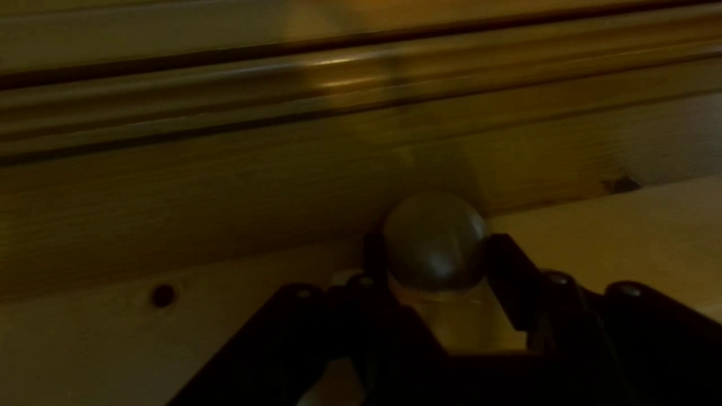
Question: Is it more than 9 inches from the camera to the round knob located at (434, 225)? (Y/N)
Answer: N.

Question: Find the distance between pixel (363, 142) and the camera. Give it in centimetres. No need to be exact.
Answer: ~19 centimetres.

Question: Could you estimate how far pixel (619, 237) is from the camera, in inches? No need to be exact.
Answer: ~7 inches.

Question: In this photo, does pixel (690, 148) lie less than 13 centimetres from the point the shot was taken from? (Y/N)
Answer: N.

